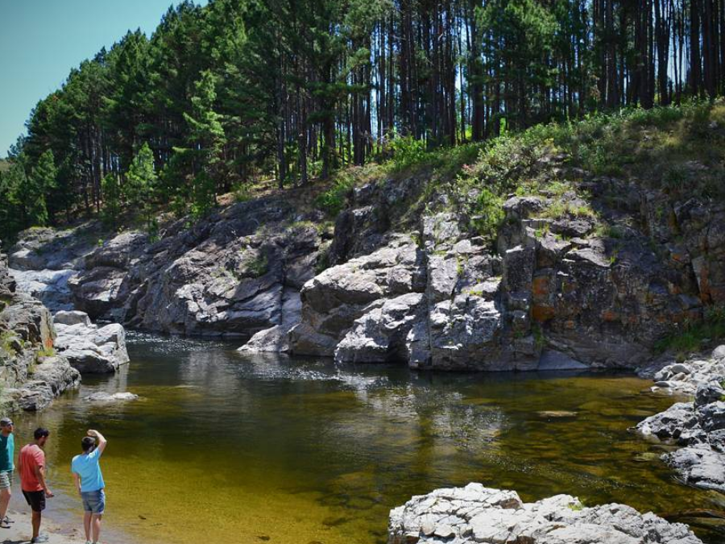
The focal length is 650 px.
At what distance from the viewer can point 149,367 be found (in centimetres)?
3145

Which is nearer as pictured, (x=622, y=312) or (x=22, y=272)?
(x=622, y=312)

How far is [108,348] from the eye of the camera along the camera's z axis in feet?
104

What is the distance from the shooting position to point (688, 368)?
2348 cm

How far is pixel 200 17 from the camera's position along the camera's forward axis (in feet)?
230

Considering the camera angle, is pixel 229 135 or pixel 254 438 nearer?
pixel 254 438

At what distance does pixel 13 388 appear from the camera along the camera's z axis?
2170cm

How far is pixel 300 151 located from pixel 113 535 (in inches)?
1850

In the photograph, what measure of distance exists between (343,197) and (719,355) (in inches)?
1174

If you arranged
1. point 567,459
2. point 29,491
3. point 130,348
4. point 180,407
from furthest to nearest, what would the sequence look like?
point 130,348 > point 180,407 > point 567,459 > point 29,491

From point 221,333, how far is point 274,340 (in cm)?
780

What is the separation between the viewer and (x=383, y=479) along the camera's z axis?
1423cm

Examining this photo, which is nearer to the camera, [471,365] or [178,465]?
[178,465]

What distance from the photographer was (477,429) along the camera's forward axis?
1838 cm

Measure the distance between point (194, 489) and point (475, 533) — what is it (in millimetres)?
6896

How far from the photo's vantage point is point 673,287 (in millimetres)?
28139

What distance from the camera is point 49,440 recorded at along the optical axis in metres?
17.7

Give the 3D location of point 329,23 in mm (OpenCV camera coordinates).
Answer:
(-2556, -19052, 50079)

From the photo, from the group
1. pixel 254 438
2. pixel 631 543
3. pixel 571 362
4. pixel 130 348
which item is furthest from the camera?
pixel 130 348

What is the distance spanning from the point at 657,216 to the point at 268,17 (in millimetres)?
36802

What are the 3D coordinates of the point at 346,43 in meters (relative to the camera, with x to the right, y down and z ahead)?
(-1.24, -18.16, 51.73)

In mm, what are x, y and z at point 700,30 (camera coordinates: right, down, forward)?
(25270, -18070, 48072)

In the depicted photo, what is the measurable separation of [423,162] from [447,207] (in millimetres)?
8541
